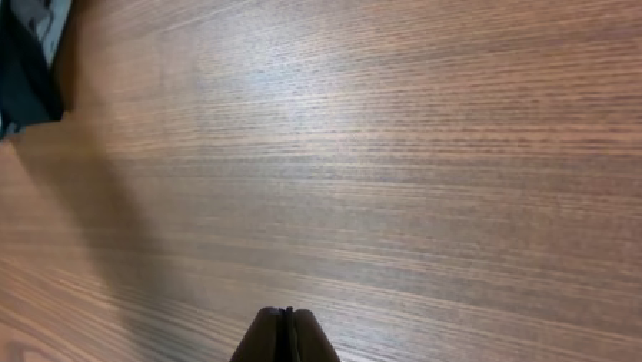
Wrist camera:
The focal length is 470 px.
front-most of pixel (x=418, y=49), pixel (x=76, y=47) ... pixel (x=418, y=49)
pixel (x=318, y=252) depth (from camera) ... 30.6 centimeters
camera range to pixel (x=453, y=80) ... 25.0 centimeters
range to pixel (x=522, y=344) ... 24.9 centimeters
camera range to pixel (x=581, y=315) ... 23.4 centimeters
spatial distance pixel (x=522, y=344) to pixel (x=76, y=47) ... 43.0 centimeters
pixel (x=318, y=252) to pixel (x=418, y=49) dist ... 14.0 centimeters
